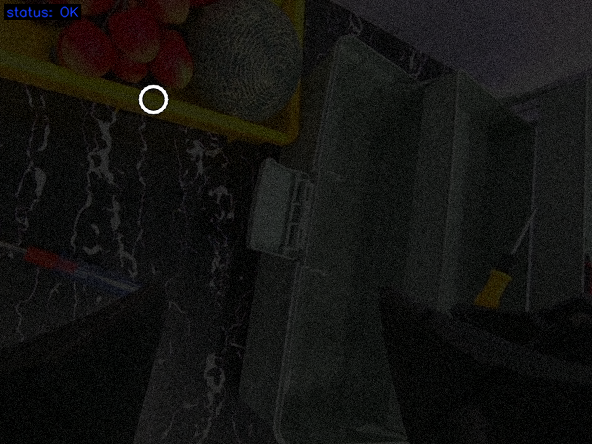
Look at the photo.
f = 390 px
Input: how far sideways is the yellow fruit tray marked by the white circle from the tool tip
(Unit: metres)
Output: Left 0.111 m
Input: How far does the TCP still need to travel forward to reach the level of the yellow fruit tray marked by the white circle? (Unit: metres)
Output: 0.246 m
